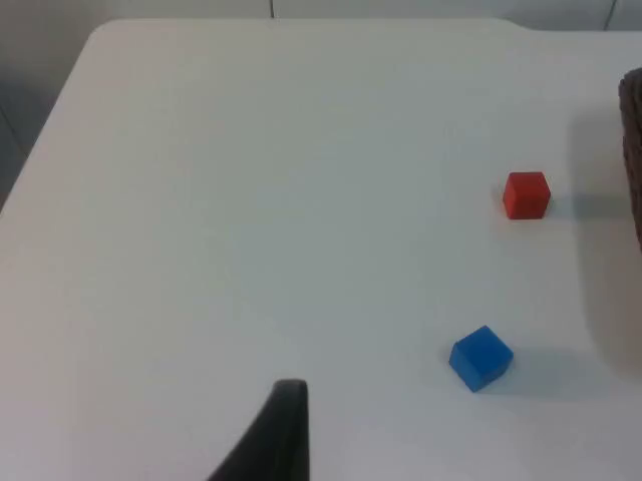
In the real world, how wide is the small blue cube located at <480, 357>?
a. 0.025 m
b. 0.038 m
b

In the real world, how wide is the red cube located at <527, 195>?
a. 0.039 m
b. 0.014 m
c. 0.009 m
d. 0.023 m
a

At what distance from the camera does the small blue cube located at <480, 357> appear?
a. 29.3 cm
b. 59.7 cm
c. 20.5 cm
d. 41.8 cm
d

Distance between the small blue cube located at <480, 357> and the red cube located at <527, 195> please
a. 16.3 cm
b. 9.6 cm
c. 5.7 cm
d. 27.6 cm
a

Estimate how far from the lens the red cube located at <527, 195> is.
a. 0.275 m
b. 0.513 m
b

